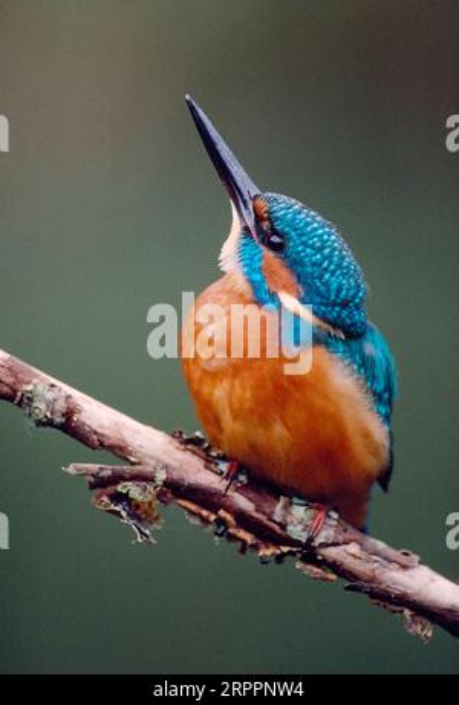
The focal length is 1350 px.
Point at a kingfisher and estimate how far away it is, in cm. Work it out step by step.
Pixel: (341, 346)
Edge pixels: (192, 98), (351, 523)
Apparent size = √((351 - 192)² + (523 - 98)²) = 454 px
Actual size ≈ 12.5 cm
Distance from the camera = focal length · actual size / apparent size = 1350 · 12.5 / 454 = 37.2 cm
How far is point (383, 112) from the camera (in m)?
0.408
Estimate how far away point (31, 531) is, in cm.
39.3
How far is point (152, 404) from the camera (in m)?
0.392
